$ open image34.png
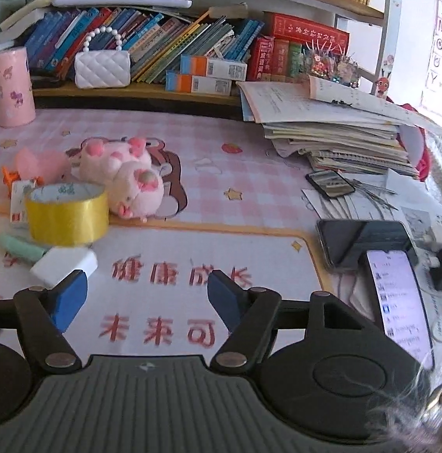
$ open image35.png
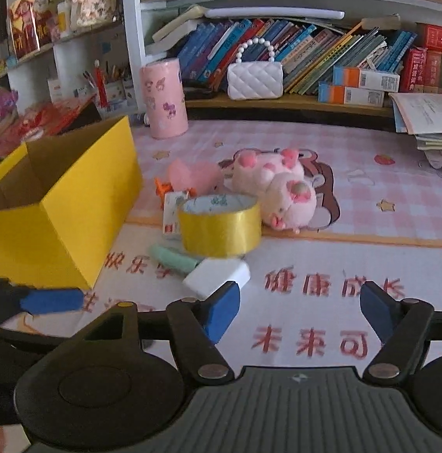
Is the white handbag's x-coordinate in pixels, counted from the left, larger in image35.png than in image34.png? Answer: yes
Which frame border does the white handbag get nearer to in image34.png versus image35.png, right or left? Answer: left
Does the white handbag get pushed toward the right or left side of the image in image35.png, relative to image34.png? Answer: right
